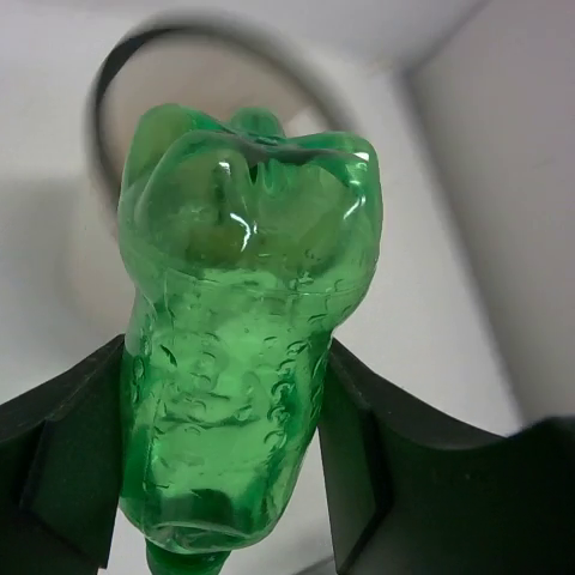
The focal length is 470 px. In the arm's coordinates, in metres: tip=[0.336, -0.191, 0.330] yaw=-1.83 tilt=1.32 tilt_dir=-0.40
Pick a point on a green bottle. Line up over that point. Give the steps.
Green bottle: pixel (246, 359)
Spot straight below the gripper: (68, 440)
Error right in the image ≈ -0.014 m (measured in the arm's xy plane; from this camera angle, the point appears right of the landing spot)
Error up in the image ≈ -0.017 m (measured in the arm's xy plane; from this camera angle, the point appears above the landing spot)
Image right, in the arm's axes = (cos(yaw), sin(yaw)) = (cos(-1.83), sin(-1.83)) = (-0.256, -0.967)
Image up, in the arm's axes = (-sin(yaw), cos(yaw)) = (0.967, -0.256)
Move = error right · image right + error up · image up = -0.014 · (-0.256, -0.967) + (-0.017) · (0.967, -0.256) = (-0.013, 0.018) m
Target = tip + move = (0.336, -0.191) + (-0.013, 0.018) = (0.323, -0.173) m
Length of the move = √((-0.013)² + 0.018²) = 0.022 m
Lined up already (within 0.02 m)? 0.022 ≥ 0.02, so no
